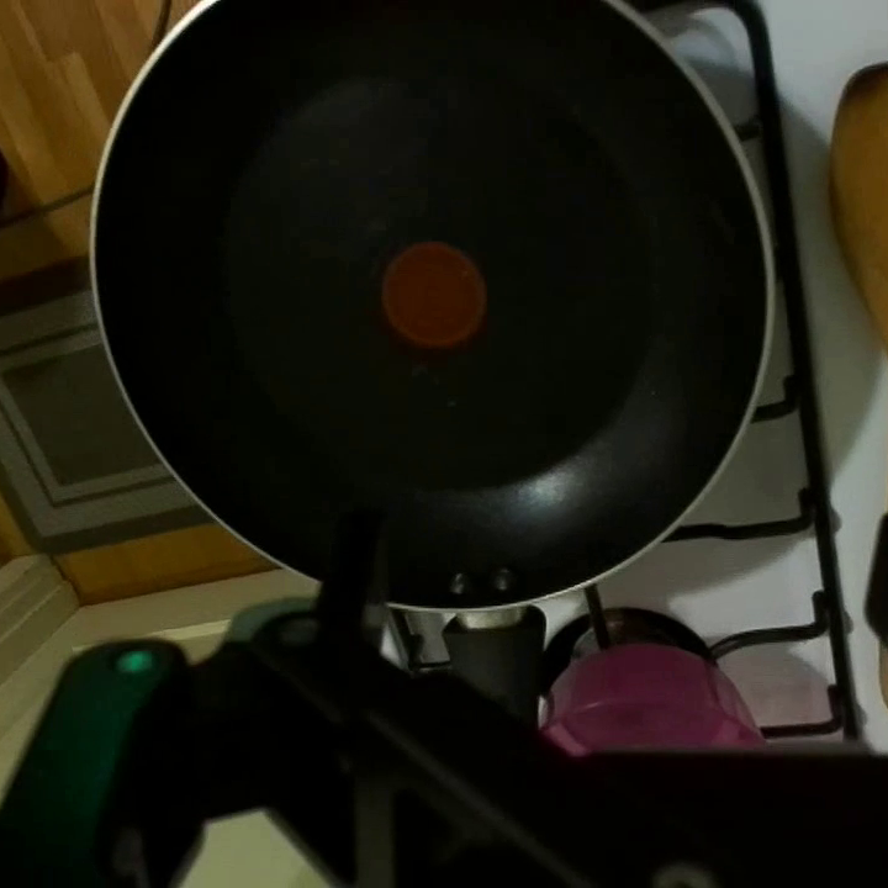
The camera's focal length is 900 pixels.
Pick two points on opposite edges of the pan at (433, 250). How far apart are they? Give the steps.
True size ≈ 26.0 cm
Edges: (132, 87), (727, 454)
Size in the image = √((727 - 132)² + (454 - 87)²) = 699 px
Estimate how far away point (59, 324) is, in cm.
151.7
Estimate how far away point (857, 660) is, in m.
0.457
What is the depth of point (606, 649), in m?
0.430
